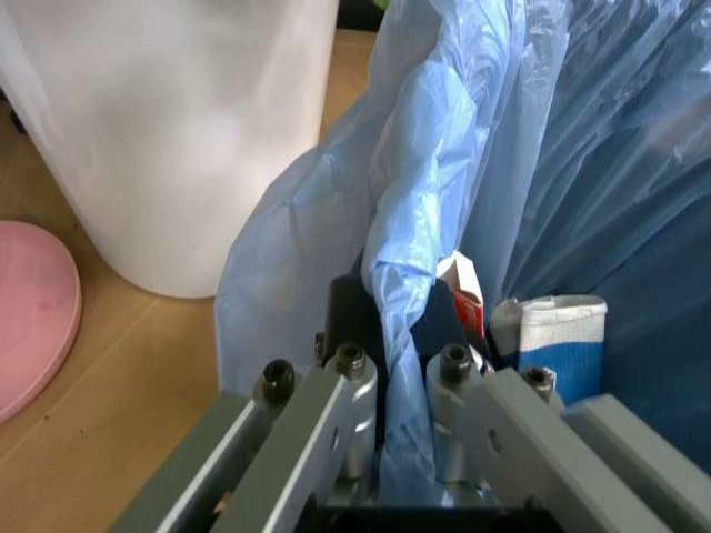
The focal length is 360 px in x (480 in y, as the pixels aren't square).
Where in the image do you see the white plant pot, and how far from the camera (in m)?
[167, 123], 0.294 m

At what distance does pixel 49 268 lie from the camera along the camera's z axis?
0.445 m

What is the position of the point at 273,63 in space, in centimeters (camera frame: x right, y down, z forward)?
(-6.6, -12.9, 30.4)

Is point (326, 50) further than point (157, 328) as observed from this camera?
No

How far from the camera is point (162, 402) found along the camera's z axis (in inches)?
16.76

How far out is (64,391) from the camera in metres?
0.411

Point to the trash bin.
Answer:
(467, 200)

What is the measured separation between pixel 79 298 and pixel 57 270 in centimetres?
4.3

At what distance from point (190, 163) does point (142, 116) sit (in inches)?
1.99

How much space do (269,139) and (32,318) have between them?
0.335 metres

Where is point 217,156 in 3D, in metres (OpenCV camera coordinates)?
(-0.125, -0.077, 0.333)

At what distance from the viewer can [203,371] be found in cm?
44.8

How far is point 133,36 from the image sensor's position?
0.797 feet

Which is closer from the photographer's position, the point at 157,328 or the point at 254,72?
the point at 254,72

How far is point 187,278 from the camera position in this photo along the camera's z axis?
0.444 meters

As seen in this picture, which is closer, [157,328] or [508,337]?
[508,337]

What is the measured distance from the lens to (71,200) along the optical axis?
41.1 centimetres

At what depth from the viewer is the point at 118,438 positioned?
1.320 feet

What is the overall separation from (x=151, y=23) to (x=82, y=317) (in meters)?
0.336
